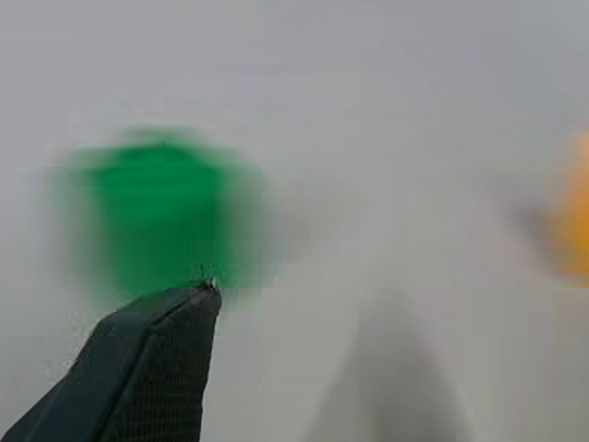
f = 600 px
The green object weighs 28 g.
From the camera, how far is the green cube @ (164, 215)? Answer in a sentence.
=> In camera coordinates, the green cube @ (164, 215) has a depth of 6.1 inches.
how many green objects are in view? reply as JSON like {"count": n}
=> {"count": 1}
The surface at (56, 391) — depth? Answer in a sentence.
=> From the look of it, the surface at (56, 391) is 2.7 inches from the camera.
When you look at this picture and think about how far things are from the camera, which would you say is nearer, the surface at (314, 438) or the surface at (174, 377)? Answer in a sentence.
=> The nearer to the camera, of the surface at (314, 438) and the surface at (174, 377), is the surface at (174, 377).
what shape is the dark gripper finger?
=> It's a wedge that tapers towards its tip.
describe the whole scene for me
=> A dark gripper finger reaches in from the bottom left over a plain light grey surface. Behind its tip is a blurry green block-like object, and a yellow-orange object is cut off by the right edge. There's also a soft shadow near the bottom.
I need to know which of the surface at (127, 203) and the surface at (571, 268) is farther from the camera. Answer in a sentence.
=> As for the surface at (127, 203) and the surface at (571, 268), the farther away is the surface at (571, 268).
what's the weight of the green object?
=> The green object weighs 28 g.
